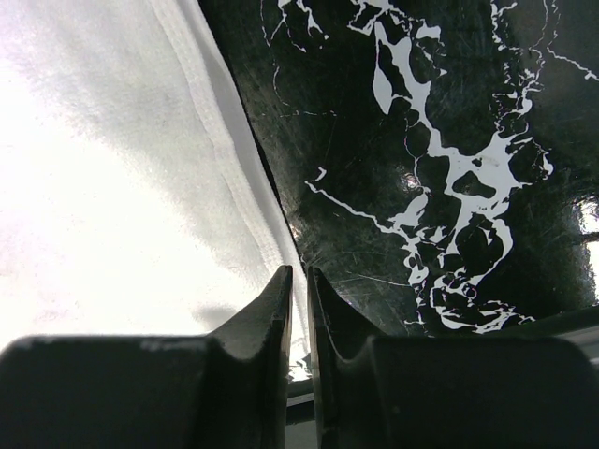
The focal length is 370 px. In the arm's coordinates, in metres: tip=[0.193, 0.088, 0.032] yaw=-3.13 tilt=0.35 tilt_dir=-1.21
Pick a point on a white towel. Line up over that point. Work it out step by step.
White towel: at (142, 224)
Going straight down, the gripper lands at: (306, 240)
Error right in the image ~ -0.079 m
Error up in the image ~ 0.005 m
Image right, in the arm's axes = (cos(yaw), sin(yaw)) = (cos(-3.13), sin(-3.13)) = (-1.000, -0.012)
Image up, in the arm's axes = (-sin(yaw), cos(yaw)) = (0.012, -1.000)
Move = error right * image right + error up * image up = -0.079 * (-1.000, -0.012) + 0.005 * (0.012, -1.000) = (0.079, -0.004) m
New position = tip + move = (0.193, 0.088) + (0.079, -0.004) = (0.272, 0.084) m
Length of the move = sqrt(0.079**2 + (-0.004)**2) = 0.079 m
Lined up to begin with (within 0.02 m)? 0.079 >= 0.02, so no
